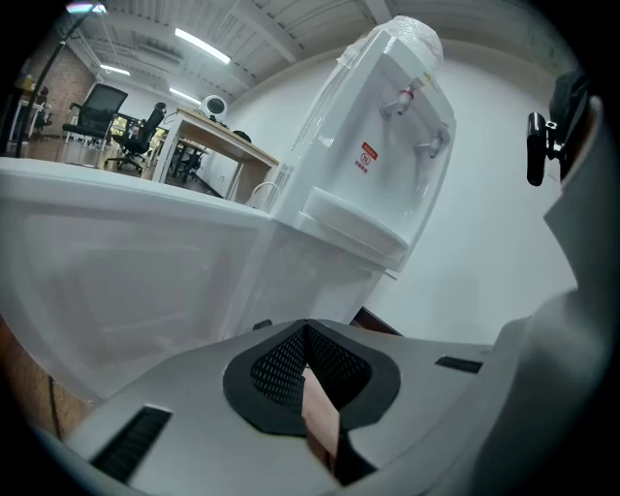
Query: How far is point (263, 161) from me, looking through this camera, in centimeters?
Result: about 117.9 cm
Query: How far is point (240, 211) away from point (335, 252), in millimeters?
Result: about 175 mm
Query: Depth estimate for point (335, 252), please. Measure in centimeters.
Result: about 26.1 cm
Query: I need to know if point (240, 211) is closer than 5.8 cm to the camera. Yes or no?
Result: no
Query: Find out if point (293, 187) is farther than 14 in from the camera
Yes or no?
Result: no
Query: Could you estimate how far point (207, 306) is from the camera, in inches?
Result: about 7.2 in
